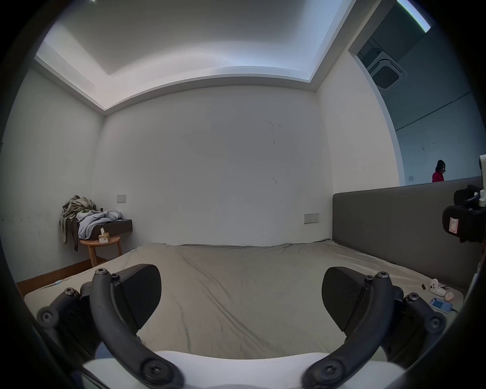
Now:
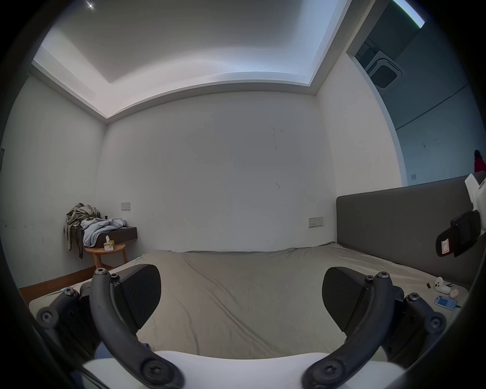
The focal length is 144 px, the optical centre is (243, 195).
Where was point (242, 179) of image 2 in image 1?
[238, 173]
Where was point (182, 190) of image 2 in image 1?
[178, 183]
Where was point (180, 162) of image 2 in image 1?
[176, 155]
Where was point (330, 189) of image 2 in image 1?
[326, 186]
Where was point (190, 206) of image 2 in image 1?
[185, 199]
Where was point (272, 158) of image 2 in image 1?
[270, 153]
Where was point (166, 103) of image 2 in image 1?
[164, 95]
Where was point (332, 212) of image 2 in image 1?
[328, 209]
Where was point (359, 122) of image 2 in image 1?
[358, 120]
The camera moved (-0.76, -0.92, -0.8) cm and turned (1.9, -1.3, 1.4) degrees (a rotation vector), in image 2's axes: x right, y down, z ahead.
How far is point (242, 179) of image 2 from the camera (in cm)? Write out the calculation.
In image 1: (238, 173)
Lens distortion: small
Corrected for the turn = (238, 173) rotated by (-1.9, 1.3, -1.4) degrees = (241, 178)
Parallax in x = 241 − 242 = -1 px, too small to triangulate
Depth ≈ 140.7 cm
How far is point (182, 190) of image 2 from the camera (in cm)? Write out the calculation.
In image 1: (178, 183)
Lens distortion: small
Corrected for the turn = (178, 183) rotated by (-1.9, 1.3, -1.4) degrees = (182, 189)
Parallax in y = 189 − 190 = -1 px, too small to triangulate
Depth ≈ 140.3 cm
